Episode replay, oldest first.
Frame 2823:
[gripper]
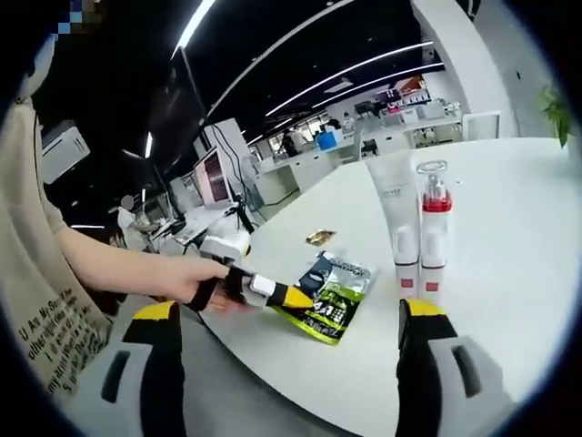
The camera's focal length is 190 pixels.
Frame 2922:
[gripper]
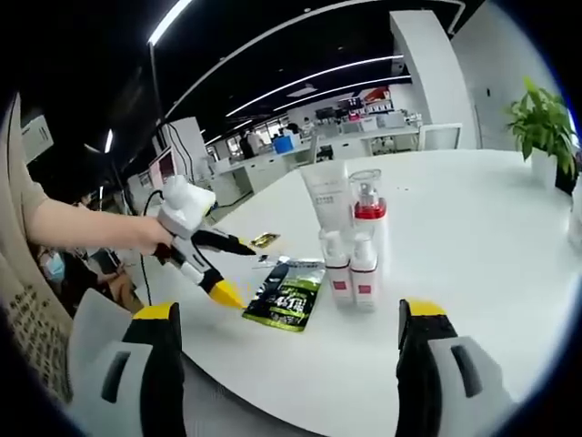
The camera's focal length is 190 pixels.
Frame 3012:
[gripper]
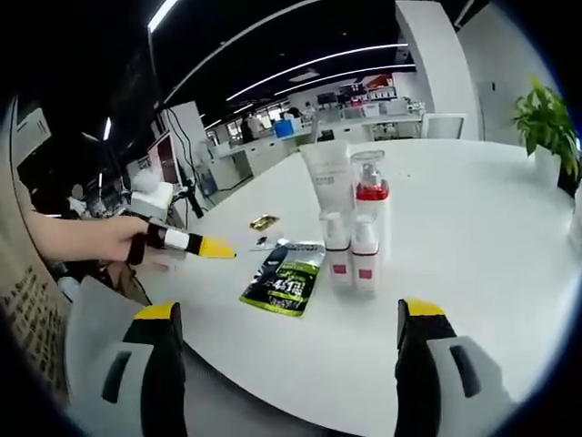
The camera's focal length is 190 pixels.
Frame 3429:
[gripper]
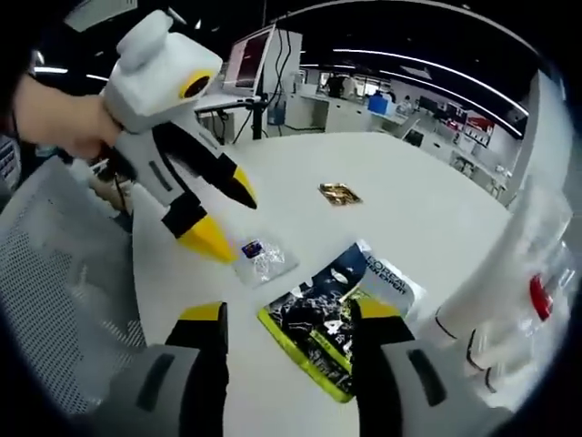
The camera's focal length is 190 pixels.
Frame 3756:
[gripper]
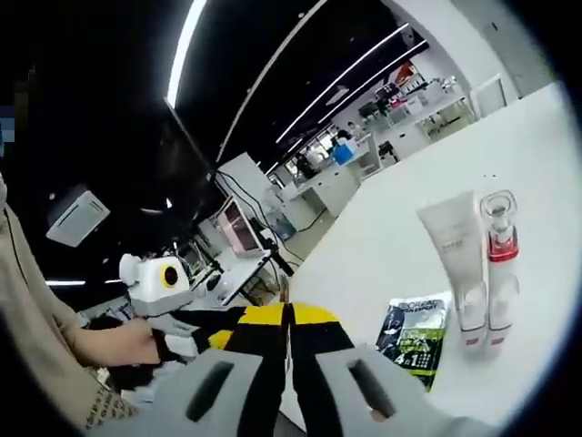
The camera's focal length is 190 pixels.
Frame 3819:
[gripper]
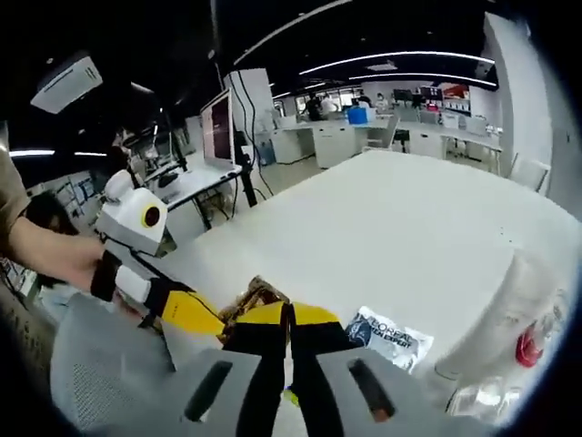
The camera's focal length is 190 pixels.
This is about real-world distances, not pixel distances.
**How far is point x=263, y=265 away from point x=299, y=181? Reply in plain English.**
Estimated: 241.8 centimetres.

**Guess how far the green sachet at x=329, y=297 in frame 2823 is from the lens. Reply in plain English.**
It's 27.4 centimetres away.

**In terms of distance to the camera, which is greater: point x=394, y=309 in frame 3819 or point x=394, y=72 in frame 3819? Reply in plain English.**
point x=394, y=72 in frame 3819

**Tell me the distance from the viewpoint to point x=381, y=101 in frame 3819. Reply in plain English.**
Roughly 387.6 centimetres from the viewpoint.

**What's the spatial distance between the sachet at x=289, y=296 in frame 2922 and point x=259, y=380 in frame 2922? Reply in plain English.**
Looks like 14.7 centimetres.

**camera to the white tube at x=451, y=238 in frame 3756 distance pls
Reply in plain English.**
It's 12.7 centimetres away.

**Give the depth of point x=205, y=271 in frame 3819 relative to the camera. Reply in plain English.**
About 37.4 centimetres from the camera.

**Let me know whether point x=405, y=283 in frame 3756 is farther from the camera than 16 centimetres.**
Yes.

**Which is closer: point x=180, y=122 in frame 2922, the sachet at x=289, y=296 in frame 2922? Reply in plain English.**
The sachet at x=289, y=296 in frame 2922 is in front.

